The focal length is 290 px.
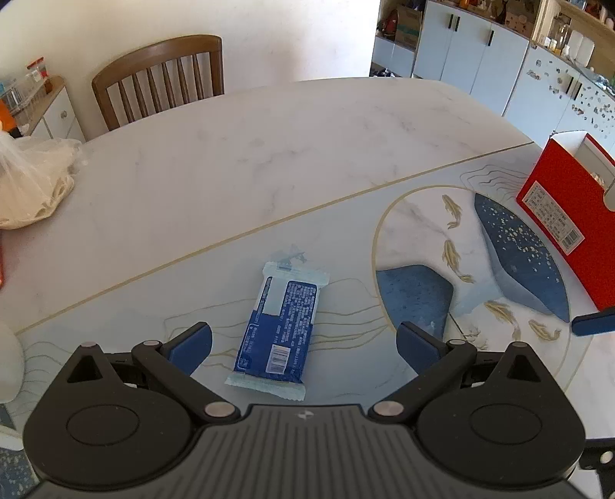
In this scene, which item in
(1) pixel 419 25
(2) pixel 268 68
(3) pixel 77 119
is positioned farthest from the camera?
(1) pixel 419 25

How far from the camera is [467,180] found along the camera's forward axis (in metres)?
0.318

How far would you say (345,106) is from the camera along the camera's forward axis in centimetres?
40.4

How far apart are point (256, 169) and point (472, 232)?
0.241m

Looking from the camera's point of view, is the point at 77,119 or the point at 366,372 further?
the point at 77,119

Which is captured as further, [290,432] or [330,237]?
[330,237]

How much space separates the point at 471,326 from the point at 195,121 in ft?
1.381

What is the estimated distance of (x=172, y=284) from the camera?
21.9 centimetres

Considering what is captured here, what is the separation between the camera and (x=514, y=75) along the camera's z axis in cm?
128.2

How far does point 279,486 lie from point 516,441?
50mm

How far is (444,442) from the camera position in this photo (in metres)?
0.047

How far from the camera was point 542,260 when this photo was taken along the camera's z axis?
0.252m

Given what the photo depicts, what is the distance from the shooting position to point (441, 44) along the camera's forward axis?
5.489 ft

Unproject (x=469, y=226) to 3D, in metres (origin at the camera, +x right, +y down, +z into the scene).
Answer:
(0.177, -0.038, 0.271)

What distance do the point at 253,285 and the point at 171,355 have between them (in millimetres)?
128

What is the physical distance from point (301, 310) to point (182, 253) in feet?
0.383

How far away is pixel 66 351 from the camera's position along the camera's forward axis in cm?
17.2

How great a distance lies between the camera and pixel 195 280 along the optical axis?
0.728 feet

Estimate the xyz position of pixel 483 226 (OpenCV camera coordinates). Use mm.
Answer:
(198, -40, 274)

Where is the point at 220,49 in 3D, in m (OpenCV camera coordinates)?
(-0.274, -0.712, 0.753)

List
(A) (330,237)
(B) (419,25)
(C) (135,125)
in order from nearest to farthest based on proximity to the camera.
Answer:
(A) (330,237), (C) (135,125), (B) (419,25)

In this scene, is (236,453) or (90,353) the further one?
(90,353)

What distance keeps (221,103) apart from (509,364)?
0.472 meters
